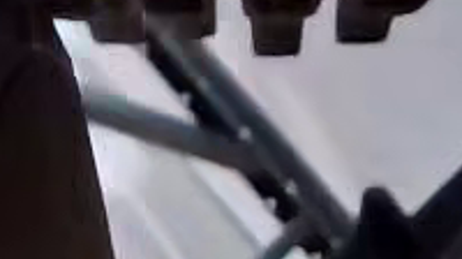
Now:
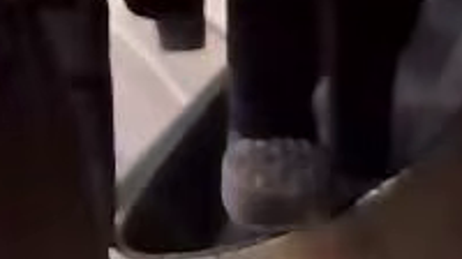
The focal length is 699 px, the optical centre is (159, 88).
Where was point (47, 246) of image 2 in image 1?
on the gripper
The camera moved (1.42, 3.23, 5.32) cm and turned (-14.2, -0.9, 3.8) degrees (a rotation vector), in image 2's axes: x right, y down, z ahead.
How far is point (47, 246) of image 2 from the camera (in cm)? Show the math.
Same point in image 1: it moves with the camera, so can't triangulate
Estimated depth ≈ 6.8 cm
